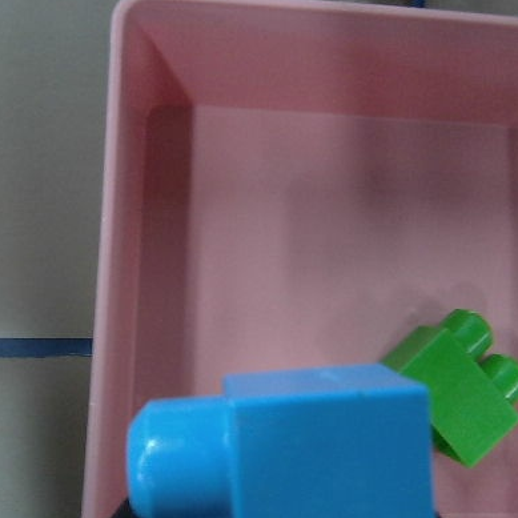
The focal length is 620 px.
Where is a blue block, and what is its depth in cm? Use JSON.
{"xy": [310, 460], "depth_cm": 11.2}
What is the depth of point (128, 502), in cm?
13.7
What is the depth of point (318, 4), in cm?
23.9
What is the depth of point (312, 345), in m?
0.336
